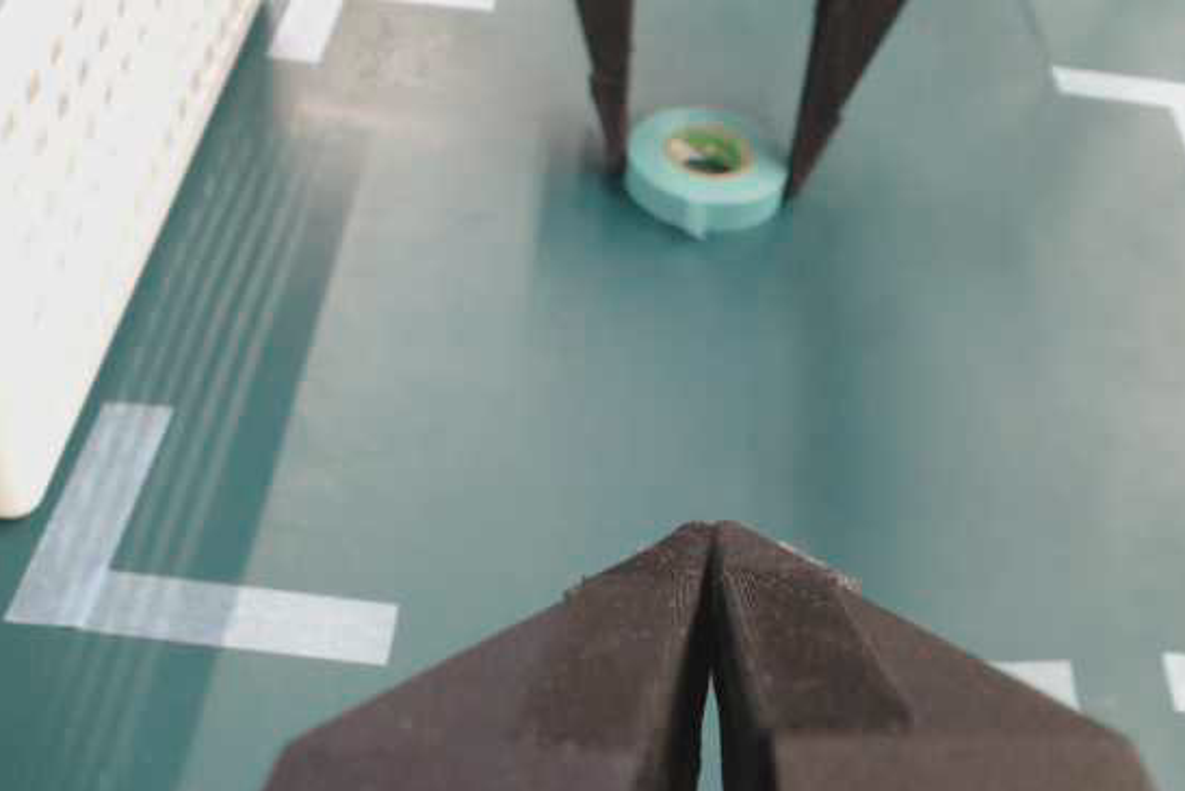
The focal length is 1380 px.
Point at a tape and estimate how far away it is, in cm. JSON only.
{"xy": [705, 174], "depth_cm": 44.8}
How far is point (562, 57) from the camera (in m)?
0.501
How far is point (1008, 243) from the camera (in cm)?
46.3
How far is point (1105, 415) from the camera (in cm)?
41.4
